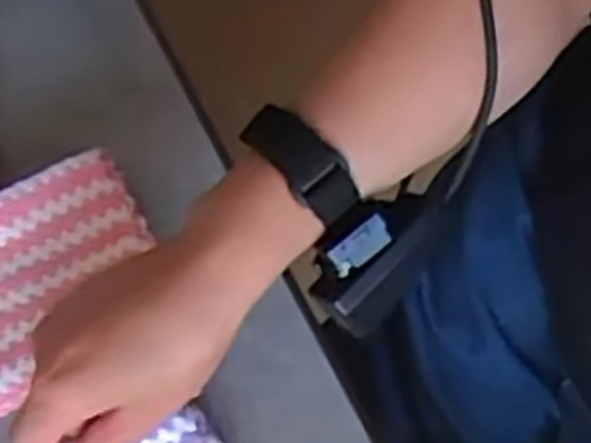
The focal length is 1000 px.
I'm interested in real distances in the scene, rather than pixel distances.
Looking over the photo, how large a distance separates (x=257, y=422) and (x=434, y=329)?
0.386 feet

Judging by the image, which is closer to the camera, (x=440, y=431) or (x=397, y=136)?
(x=397, y=136)

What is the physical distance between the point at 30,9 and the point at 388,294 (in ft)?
0.973

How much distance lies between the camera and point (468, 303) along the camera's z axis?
0.561 m

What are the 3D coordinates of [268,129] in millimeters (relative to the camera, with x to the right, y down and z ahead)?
(-11, -40, 437)

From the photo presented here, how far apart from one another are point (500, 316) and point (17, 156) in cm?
28.3

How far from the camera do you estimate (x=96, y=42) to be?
0.584 meters

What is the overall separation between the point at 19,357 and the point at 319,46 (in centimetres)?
89.0

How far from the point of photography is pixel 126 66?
0.580 metres

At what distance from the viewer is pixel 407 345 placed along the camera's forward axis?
563 millimetres

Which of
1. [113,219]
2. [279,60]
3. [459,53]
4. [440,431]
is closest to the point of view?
[459,53]

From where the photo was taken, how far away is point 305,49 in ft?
4.318

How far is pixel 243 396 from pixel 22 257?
0.133 meters

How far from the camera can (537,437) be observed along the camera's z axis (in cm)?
59.7

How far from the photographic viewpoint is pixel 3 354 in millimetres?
506

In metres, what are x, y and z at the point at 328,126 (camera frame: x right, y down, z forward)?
(0.015, -0.042, 0.445)

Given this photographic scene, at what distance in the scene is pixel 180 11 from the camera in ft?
4.138

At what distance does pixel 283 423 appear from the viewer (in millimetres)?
507

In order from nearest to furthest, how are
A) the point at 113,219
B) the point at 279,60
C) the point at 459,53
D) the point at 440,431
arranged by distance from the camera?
the point at 459,53 → the point at 113,219 → the point at 440,431 → the point at 279,60

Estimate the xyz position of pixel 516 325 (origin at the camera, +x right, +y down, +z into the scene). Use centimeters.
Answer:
(12.7, 6.0, 56.5)

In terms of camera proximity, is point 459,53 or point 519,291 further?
point 519,291

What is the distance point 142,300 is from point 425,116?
0.149 meters

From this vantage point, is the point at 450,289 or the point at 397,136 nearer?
the point at 397,136
